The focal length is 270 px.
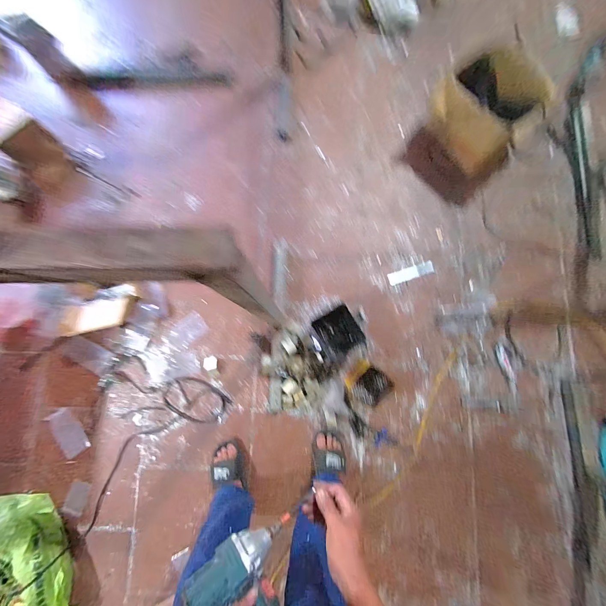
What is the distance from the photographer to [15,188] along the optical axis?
113.8 centimetres

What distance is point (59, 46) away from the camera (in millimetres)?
1225

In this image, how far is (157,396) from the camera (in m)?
1.01

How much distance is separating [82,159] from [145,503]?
4.469 ft

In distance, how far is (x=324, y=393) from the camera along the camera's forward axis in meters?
1.01

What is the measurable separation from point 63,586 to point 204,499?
47.5 centimetres

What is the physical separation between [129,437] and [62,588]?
17.86 inches

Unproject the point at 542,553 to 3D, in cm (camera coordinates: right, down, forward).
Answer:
(86.1, 90.3, 98.8)

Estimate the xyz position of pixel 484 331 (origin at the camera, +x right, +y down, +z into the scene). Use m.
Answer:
(0.688, 0.109, 1.038)

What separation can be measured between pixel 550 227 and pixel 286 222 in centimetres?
101.6

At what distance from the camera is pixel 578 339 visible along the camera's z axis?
3.581ft

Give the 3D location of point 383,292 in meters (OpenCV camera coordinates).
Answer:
(0.316, -0.043, 1.072)

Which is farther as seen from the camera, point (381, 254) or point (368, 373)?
point (381, 254)

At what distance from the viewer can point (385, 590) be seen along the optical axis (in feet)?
3.00

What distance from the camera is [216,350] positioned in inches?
40.81

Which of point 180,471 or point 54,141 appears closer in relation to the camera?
point 180,471

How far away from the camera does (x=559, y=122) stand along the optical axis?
118.0cm

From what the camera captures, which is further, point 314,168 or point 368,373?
point 314,168

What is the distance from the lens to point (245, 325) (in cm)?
103.7

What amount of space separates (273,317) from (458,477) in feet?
2.94

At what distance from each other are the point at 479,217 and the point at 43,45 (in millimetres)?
2023
